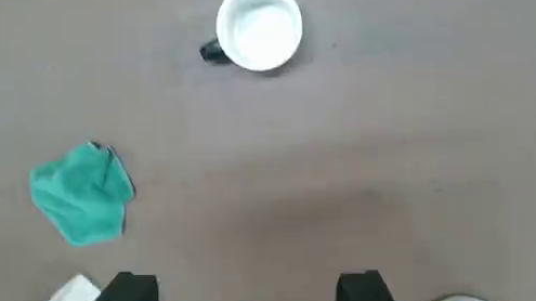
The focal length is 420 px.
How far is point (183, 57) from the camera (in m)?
0.557
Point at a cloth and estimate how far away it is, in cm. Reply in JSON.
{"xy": [82, 190], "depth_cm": 55.3}
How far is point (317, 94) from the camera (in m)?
0.561
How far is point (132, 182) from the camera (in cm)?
58.4
